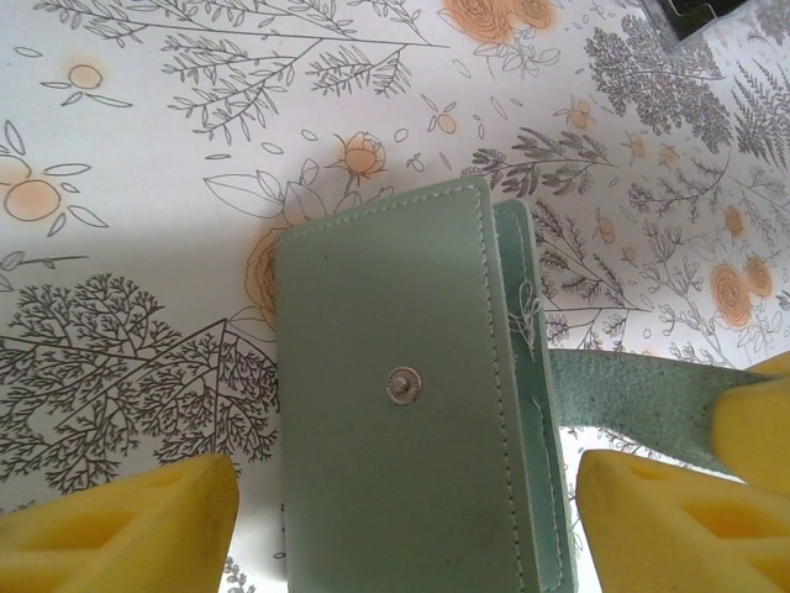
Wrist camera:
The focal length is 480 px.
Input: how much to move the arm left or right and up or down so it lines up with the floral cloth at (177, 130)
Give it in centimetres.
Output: 7.3 centimetres to the left / 5.3 centimetres up
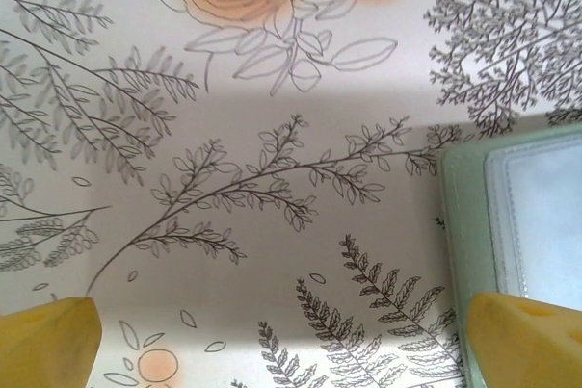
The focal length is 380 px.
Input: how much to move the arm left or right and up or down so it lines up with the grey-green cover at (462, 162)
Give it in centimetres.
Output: 5.5 centimetres to the right / 2.5 centimetres up
